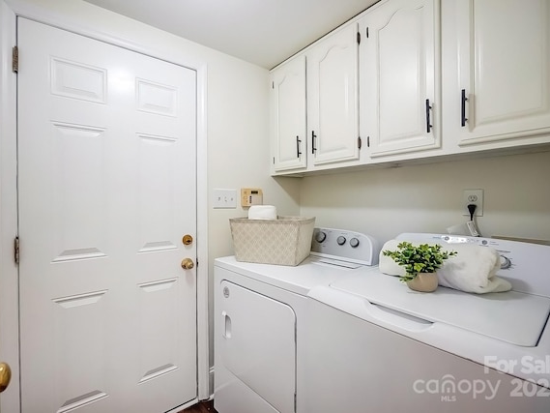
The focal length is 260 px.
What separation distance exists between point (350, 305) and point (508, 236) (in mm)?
900

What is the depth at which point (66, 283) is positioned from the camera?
1.26 m

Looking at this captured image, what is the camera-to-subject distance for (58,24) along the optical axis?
1.22m

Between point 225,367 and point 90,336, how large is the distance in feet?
2.38

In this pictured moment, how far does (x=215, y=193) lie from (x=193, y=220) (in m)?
0.22

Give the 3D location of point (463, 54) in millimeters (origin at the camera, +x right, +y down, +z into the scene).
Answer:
(748, -602, 1031)

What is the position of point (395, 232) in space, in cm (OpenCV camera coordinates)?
(74, 16, 158)

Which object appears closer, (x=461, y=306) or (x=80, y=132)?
(x=461, y=306)

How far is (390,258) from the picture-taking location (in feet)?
3.80

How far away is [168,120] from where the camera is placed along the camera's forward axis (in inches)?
60.9

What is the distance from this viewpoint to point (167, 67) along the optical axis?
155 centimetres

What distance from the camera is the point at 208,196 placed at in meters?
1.70

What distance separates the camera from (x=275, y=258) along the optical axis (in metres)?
1.45

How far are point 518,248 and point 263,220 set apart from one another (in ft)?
3.70

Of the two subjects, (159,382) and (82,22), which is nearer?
(82,22)

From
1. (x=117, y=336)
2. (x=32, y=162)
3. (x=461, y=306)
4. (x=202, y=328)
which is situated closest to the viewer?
(x=461, y=306)

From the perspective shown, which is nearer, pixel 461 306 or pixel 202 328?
pixel 461 306

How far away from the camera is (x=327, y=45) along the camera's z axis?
1.53 meters

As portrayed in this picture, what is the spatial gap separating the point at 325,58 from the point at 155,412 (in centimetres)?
230

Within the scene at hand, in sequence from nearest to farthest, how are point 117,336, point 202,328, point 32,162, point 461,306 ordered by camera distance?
point 461,306, point 32,162, point 117,336, point 202,328

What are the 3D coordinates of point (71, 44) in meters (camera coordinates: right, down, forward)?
(-0.99, -0.79, 1.26)

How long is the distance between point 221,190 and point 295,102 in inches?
30.6

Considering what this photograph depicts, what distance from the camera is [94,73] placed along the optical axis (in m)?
1.32
